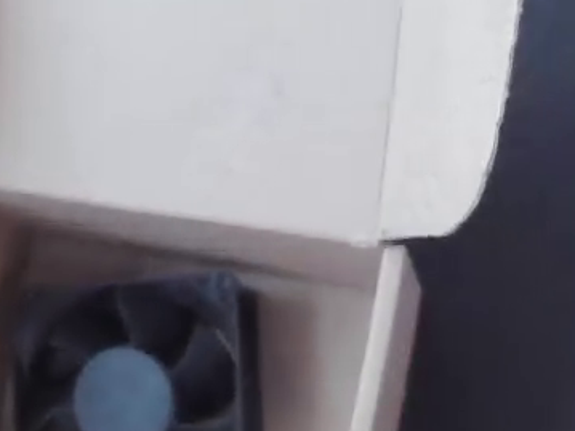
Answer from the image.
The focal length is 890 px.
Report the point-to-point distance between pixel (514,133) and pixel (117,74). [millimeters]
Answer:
167 mm
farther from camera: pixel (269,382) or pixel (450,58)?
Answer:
pixel (269,382)
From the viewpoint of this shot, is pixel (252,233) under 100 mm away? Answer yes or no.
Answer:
no
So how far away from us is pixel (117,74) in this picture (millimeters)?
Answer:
269 mm
